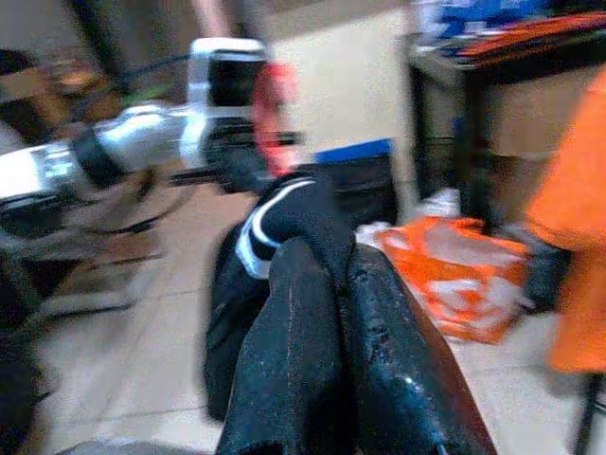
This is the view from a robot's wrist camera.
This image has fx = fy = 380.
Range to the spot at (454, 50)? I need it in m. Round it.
roughly 1.00 m
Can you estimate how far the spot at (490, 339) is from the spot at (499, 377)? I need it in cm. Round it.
roughly 9 cm
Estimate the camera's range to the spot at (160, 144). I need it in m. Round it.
roughly 0.37 m
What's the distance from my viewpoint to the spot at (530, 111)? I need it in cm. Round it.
roughly 96 cm
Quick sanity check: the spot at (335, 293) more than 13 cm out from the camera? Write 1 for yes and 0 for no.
0
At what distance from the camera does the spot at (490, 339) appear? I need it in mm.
roughly 963 mm
